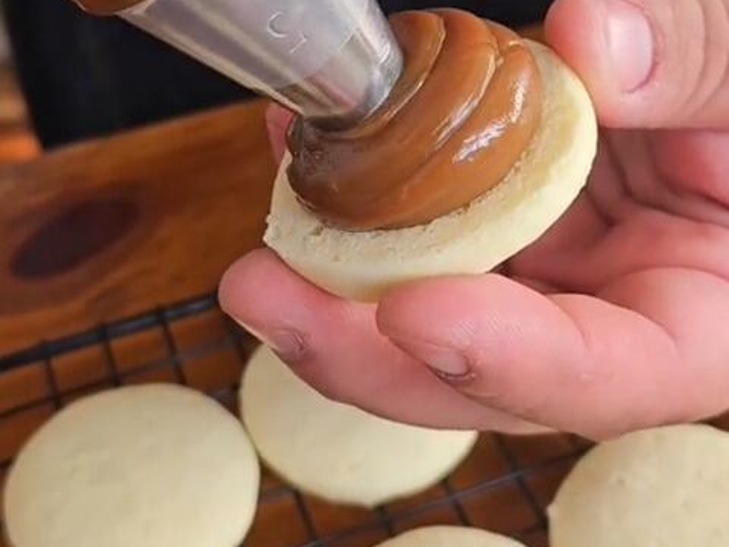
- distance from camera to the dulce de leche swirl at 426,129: 32.2 cm
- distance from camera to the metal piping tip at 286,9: 28.2 cm
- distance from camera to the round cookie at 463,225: 33.3 cm
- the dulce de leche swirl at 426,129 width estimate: 4.2 cm
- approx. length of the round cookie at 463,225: 5.1 cm
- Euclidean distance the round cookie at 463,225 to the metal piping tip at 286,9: 6.6 cm
